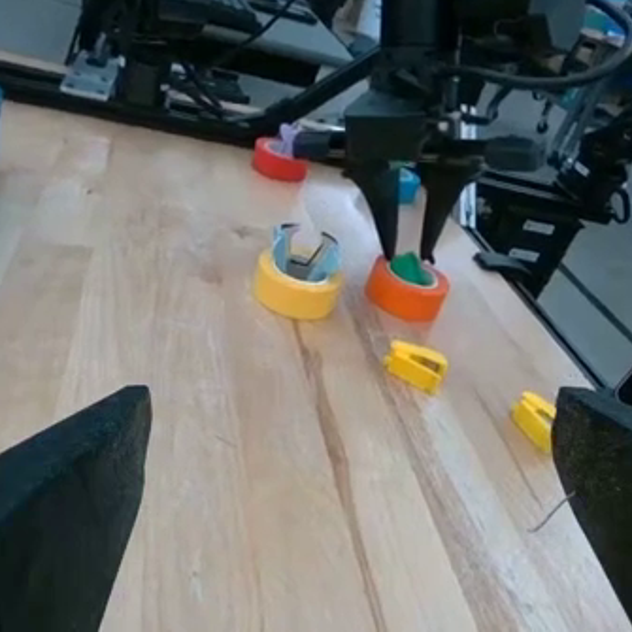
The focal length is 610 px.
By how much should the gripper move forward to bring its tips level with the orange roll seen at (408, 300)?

34.3 cm

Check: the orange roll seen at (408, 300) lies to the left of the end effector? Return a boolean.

false

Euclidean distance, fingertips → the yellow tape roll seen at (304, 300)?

31.3 cm

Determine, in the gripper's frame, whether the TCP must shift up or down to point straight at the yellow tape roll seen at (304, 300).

down

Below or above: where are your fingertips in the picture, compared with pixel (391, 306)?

below

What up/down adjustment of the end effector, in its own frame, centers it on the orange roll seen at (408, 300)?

down 10.5 cm

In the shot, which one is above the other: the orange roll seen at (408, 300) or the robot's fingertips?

the orange roll seen at (408, 300)

